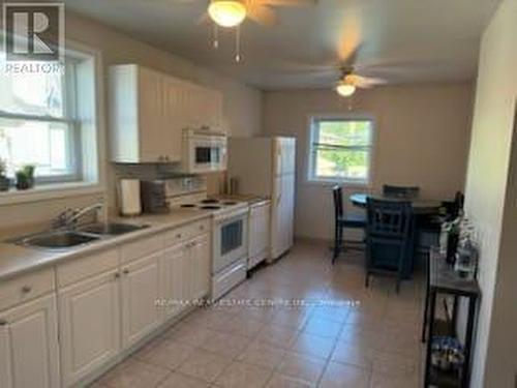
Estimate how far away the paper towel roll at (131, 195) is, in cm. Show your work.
Edges: (129, 178), (131, 216)
Physical size: about 31.2 cm
Size in the image = sqrt((131 - 129)^2 + (216 - 178)^2) = 38 px
Focal length: about 370 px
Depth = focal length * physical size / size in the image = 370 * 31.2 / 38 = 303.8 cm
